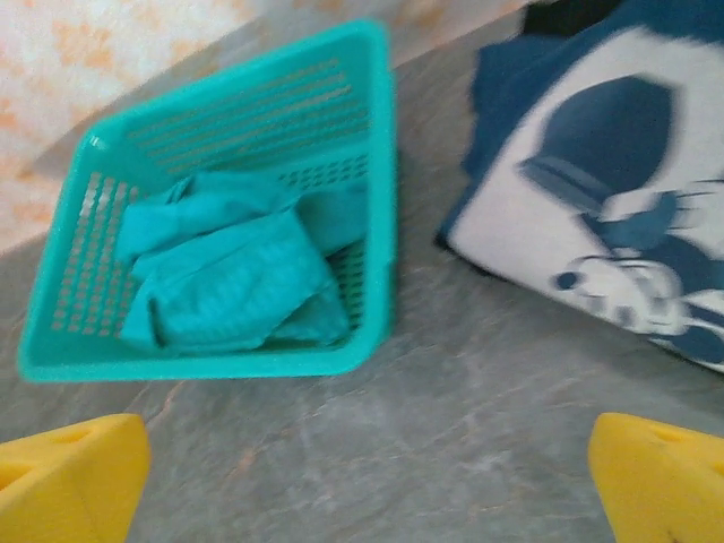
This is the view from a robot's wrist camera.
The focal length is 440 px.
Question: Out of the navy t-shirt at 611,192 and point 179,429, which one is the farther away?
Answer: Point 179,429

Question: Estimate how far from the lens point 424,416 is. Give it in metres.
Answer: Around 0.32 m

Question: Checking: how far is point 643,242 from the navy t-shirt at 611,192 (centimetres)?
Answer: Around 3 cm

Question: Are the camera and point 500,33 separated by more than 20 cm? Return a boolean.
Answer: True

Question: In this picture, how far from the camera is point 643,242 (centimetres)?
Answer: Around 20 cm

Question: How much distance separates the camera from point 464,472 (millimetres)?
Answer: Around 299 mm

